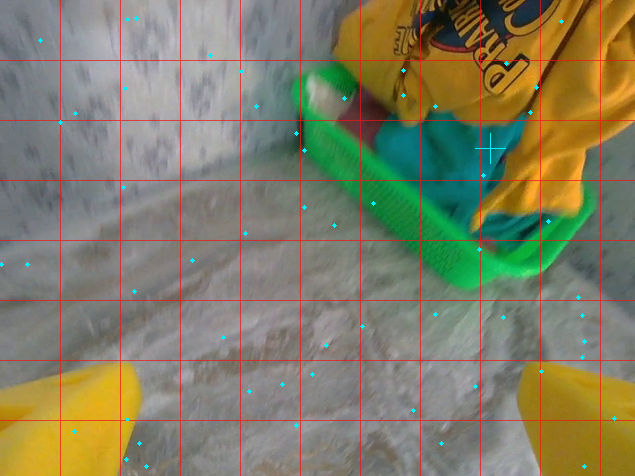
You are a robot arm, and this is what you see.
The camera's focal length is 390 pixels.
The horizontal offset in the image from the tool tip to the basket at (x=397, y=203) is 80 mm to the right.
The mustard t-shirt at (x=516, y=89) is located 285 mm from the end effector's fingertips.
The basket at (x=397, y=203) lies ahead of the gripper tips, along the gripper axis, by 349 mm.
